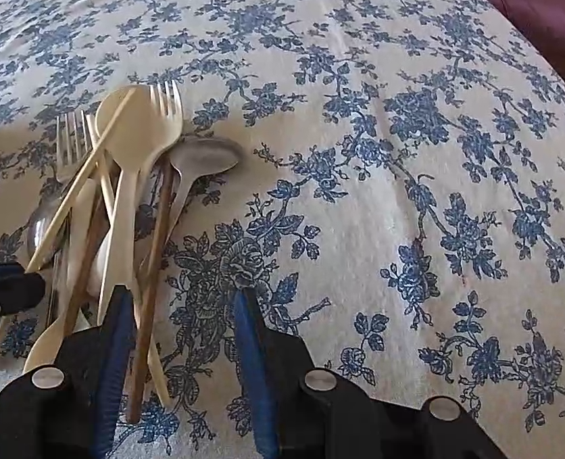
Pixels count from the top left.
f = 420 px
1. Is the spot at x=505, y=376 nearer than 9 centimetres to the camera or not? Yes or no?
No
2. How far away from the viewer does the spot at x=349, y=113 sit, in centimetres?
That's 29.0 centimetres.
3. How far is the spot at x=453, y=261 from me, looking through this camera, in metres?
Roughly 0.213 metres.
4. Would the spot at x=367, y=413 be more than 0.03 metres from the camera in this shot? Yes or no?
Yes
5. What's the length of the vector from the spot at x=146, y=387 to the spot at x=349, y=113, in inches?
Best guess: 8.8 inches.
